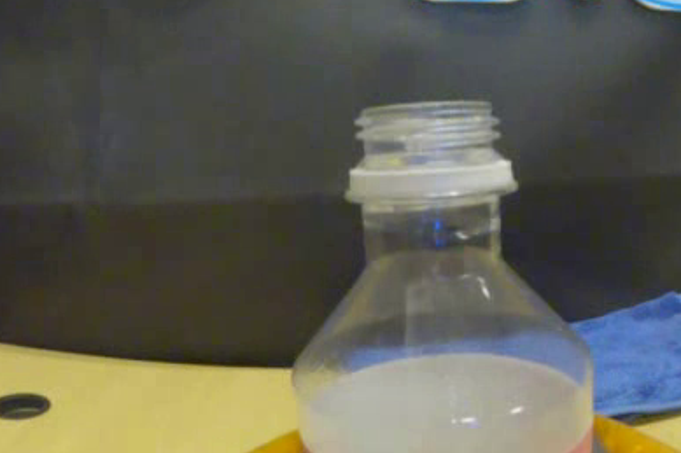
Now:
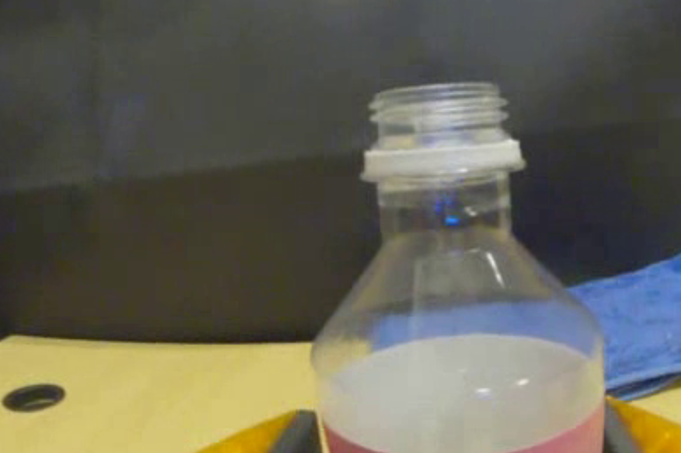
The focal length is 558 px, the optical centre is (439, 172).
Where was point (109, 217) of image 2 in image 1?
[99, 238]
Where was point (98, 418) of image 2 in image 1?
[84, 431]
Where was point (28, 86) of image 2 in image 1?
[29, 103]
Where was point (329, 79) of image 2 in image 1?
[319, 125]
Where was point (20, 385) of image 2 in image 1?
[4, 393]
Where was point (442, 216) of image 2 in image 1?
moved
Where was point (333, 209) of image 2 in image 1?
[313, 245]
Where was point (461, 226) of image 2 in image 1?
moved
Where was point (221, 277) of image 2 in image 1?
[204, 302]
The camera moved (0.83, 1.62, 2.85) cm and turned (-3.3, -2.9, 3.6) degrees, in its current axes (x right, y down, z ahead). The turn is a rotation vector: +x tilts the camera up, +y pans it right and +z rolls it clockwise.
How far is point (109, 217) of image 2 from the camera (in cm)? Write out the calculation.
Same point in image 1: (99, 238)
Lens distortion: too large to triangulate
Estimated depth ~ 44.1 cm
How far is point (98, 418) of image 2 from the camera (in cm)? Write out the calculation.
Same point in image 1: (84, 431)
Lens distortion: too large to triangulate
Estimated depth ~ 31.1 cm
